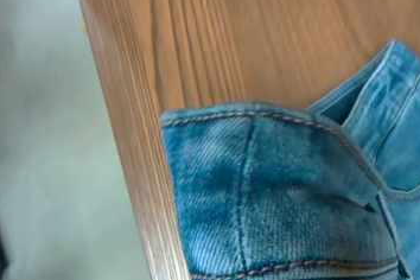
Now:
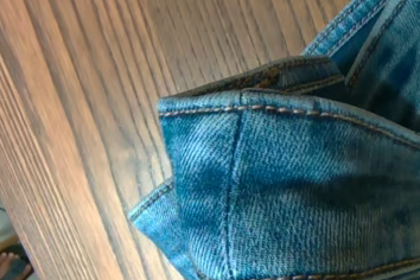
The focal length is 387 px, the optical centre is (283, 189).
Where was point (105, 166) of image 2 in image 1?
hidden
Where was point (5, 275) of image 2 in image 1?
out of view
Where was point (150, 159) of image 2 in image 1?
hidden
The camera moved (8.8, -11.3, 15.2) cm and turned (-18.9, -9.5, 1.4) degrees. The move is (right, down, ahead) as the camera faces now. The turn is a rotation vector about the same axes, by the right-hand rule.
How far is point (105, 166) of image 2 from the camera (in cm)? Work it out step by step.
In image 1: hidden, so can't triangulate
Depth by eye ≈ 20.3 cm
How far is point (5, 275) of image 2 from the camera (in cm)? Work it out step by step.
In image 1: out of view, so can't triangulate
Depth by eye ≈ 101.9 cm
